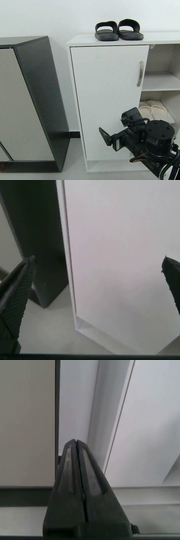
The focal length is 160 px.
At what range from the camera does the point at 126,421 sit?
0.47 metres

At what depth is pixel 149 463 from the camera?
0.59 metres

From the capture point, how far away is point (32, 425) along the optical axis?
1.372 ft

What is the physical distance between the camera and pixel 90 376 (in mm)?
620

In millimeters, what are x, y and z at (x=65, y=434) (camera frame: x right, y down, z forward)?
(-118, -71, 763)

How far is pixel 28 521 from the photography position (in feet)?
1.95

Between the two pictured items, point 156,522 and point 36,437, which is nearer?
point 36,437

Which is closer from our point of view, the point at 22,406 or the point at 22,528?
the point at 22,406

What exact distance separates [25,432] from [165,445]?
1.386 feet

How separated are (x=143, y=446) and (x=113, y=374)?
0.23 metres

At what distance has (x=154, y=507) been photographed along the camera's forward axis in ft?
2.40

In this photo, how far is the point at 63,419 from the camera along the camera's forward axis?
712mm

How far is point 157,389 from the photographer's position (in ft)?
1.37

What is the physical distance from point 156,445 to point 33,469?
39.8 centimetres

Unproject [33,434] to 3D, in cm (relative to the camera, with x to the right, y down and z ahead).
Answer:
(-15.8, -4.2, 43.6)

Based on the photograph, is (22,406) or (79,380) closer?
(22,406)

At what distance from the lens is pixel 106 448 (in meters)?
0.53

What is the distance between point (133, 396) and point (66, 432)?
40.2 centimetres

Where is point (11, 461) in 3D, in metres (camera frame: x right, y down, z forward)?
(-0.249, 0.037, 0.486)

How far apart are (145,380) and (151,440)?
0.19m

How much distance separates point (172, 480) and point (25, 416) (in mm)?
621
